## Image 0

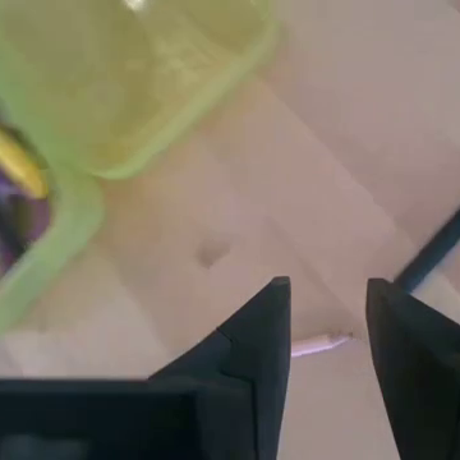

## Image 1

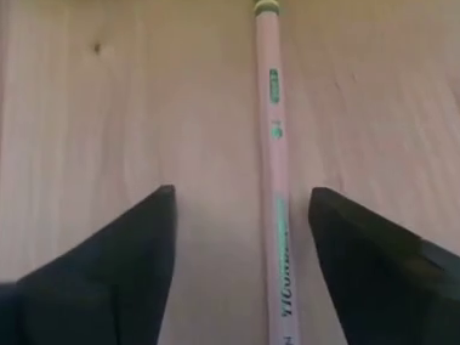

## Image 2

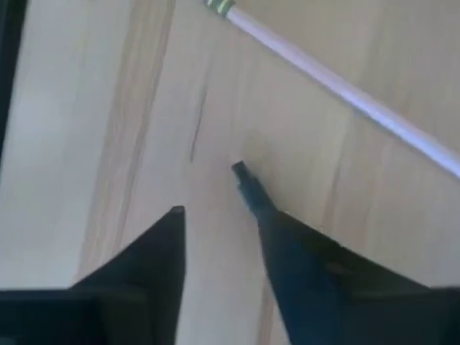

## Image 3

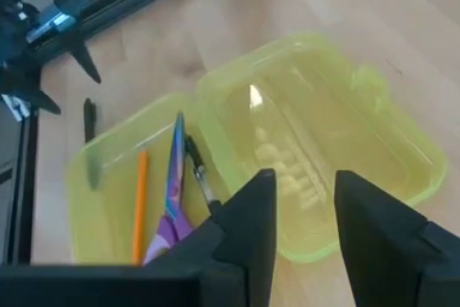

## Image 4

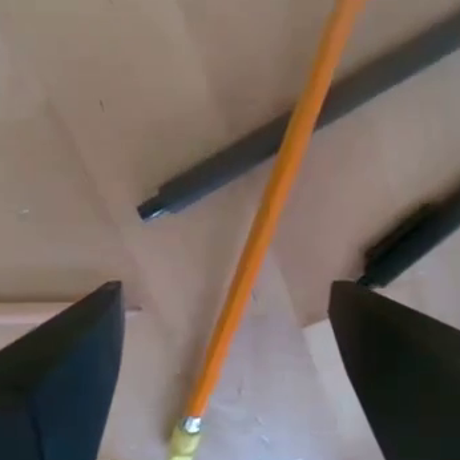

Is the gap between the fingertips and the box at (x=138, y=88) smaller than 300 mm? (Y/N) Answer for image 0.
Y

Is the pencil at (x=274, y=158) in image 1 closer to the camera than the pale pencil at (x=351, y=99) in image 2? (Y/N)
Y

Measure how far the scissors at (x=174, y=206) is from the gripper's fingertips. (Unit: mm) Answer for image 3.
248

